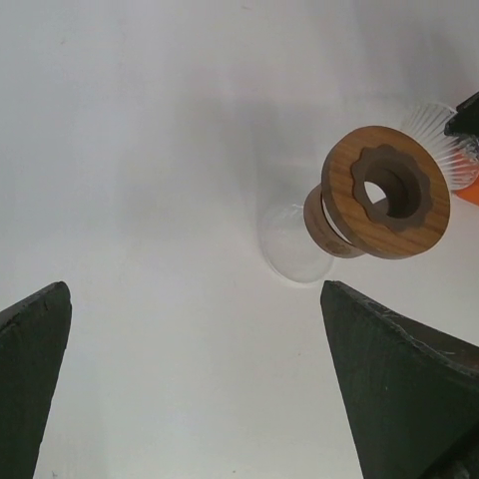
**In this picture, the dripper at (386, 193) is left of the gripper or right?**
right

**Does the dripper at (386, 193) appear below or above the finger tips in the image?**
above

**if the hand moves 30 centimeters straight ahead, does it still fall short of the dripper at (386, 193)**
no

